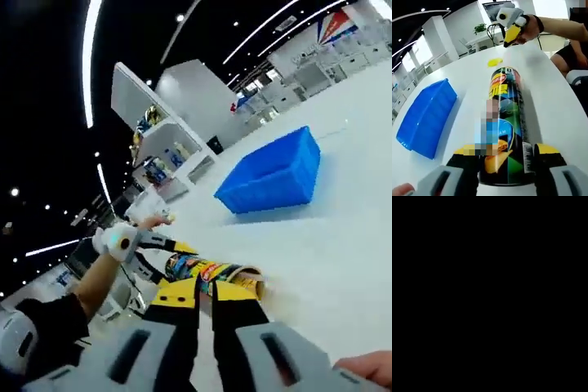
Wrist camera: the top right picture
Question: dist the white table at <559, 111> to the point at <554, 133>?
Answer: 49 mm

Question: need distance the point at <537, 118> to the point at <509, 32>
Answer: 201 mm

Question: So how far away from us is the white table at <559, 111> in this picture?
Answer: 150 mm

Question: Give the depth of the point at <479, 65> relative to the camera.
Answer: 464 mm

